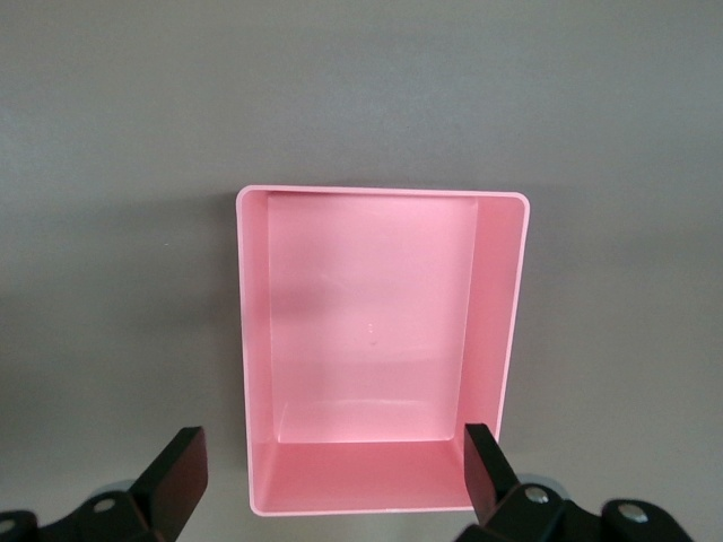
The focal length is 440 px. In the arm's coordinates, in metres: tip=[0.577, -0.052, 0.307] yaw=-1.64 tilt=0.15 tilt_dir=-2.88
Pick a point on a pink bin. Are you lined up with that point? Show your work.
Pink bin: pixel (497, 317)
Going straight down, the gripper lands at: (336, 255)
Gap right in the image ≈ 0.153 m
Gap up in the image ≈ -0.051 m
Image right, in the arm's axes = (cos(yaw), sin(yaw)) = (cos(-1.64), sin(-1.64)) = (-0.069, -0.998)
Image up, in the arm's axes = (-sin(yaw), cos(yaw)) = (0.998, -0.069)
Move = gap right × image right + gap up × image up = 0.153 × (-0.069, -0.998) + (-0.051) × (0.998, -0.069) = (-0.061, -0.149) m
Goal = tip + move = (0.577, -0.052) + (-0.061, -0.149) = (0.516, -0.201) m
Length of the move = √((-0.061)² + (-0.149)²) = 0.161 m
Lined up (within 0.02 m)? 0.161 ≥ 0.02, so no
